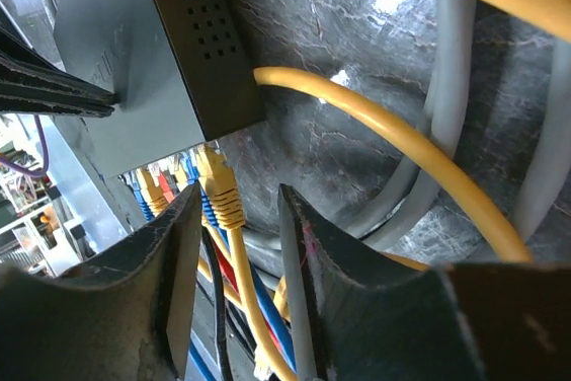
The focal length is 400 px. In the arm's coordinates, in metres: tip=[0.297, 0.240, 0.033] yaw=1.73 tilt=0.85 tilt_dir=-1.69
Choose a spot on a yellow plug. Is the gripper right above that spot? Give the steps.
Yellow plug: at (224, 192)
Where the gripper would land: (240, 195)
Error right in the image ~ -0.005 m
Error up in the image ~ 0.001 m
Image right, in the arm's axes = (cos(yaw), sin(yaw)) = (cos(1.73), sin(1.73)) = (-0.159, 0.987)
Image up, in the arm's axes = (-sin(yaw), cos(yaw)) = (-0.987, -0.159)
Move = error right * image right + error up * image up = -0.005 * (-0.159, 0.987) + 0.001 * (-0.987, -0.159) = (0.000, -0.005) m
Goal = tip + move = (0.297, 0.240) + (0.000, -0.005) = (0.297, 0.235) m
Distance to move = sqrt(0.000**2 + (-0.005)**2) = 0.005 m
Lined up (within 0.02 m)? 0.005 < 0.02, so yes
